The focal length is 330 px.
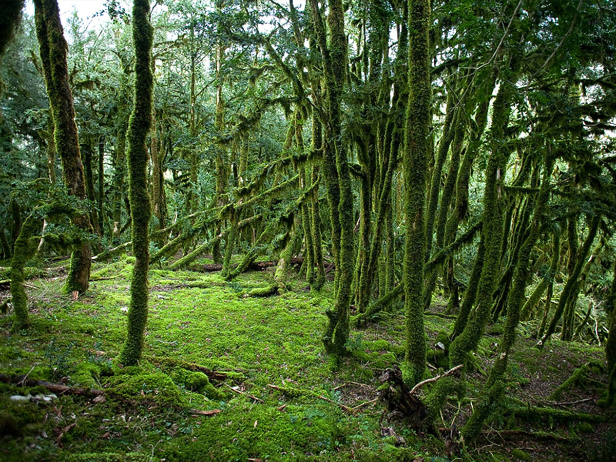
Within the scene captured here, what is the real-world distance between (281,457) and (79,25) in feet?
71.4

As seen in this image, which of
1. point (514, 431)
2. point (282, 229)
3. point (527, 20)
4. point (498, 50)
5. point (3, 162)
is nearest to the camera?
point (498, 50)

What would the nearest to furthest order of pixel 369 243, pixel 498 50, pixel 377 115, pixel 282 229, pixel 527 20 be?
1. pixel 498 50
2. pixel 527 20
3. pixel 377 115
4. pixel 369 243
5. pixel 282 229

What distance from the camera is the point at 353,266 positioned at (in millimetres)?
5965

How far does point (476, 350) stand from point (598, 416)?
2.06m

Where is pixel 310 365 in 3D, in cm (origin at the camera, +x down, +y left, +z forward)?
(233, -5, 576)

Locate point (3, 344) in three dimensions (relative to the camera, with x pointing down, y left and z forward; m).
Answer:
(1.38, 3.71, 4.06)

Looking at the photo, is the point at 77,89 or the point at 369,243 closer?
the point at 369,243

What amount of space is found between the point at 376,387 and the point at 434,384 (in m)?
0.93

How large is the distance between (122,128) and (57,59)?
7667 mm

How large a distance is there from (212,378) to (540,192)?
5.81 metres

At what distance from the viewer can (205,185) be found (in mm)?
12164

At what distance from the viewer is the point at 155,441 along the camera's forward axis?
3174 mm

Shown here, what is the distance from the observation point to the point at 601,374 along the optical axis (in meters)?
7.32

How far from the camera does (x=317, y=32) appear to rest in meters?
5.75

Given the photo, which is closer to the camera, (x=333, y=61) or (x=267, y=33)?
(x=333, y=61)

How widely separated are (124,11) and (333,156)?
4079 millimetres

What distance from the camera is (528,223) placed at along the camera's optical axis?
8.62m

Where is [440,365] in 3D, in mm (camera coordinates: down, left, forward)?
(2548, -2509, 6320)

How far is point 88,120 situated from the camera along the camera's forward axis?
13477 millimetres

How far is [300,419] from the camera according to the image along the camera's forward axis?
409cm

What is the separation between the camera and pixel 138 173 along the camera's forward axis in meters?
4.20

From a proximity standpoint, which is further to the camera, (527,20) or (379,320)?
(379,320)
